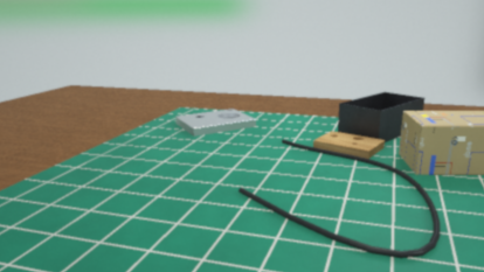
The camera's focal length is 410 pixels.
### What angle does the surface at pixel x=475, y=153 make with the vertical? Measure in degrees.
0

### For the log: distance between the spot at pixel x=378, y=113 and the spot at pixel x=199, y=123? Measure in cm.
29.2

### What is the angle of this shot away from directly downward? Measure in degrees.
73

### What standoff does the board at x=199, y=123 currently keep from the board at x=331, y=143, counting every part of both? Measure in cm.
14.1

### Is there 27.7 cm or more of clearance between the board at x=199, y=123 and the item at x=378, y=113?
No

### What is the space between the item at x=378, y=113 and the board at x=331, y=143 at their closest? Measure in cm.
0.6

